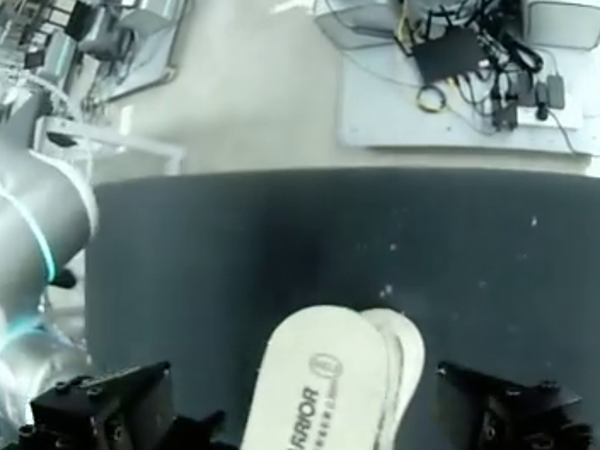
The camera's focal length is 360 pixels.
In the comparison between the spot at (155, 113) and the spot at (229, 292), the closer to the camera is the spot at (229, 292).
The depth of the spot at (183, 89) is 1.596 meters.
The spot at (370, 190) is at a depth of 0.321 meters.
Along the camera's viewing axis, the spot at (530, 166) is 0.816 meters out.
